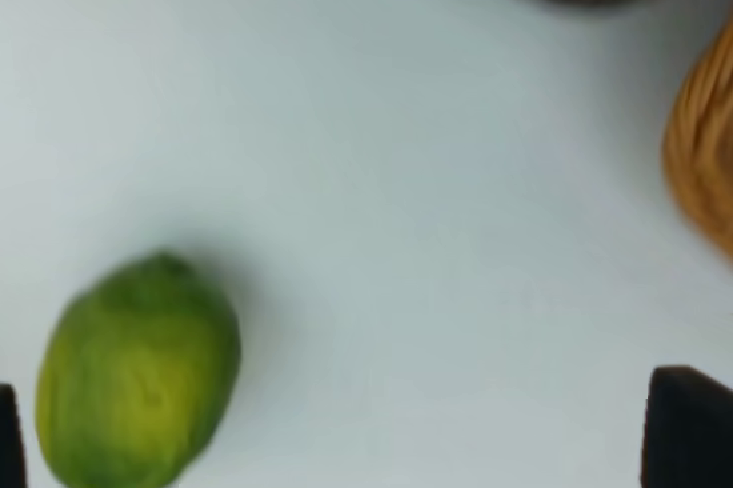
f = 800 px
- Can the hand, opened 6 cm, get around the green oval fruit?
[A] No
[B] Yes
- [A] No
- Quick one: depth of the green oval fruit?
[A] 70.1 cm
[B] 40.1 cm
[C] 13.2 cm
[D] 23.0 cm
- [D] 23.0 cm
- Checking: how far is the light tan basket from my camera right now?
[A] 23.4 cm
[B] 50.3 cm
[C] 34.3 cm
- [A] 23.4 cm
